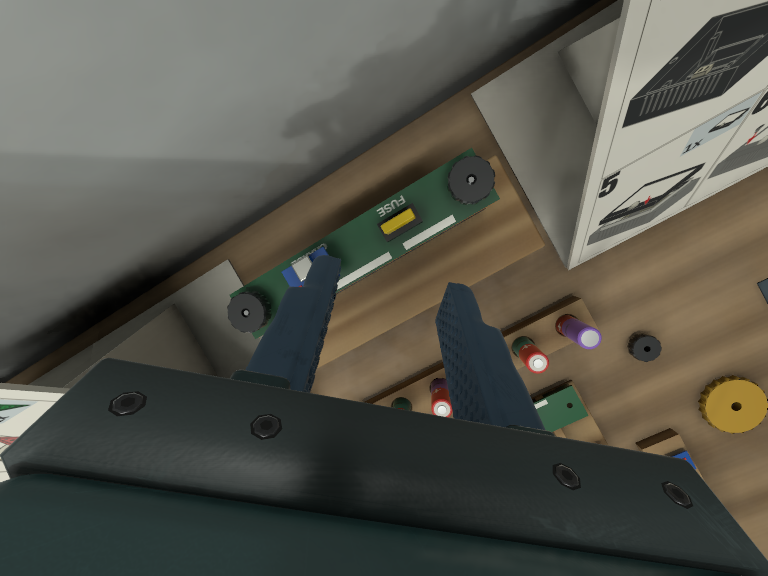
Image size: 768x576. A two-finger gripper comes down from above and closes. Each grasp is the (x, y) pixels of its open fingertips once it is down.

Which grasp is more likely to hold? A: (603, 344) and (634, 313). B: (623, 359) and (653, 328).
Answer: B

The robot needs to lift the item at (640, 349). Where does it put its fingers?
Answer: [[627, 366], [653, 324]]

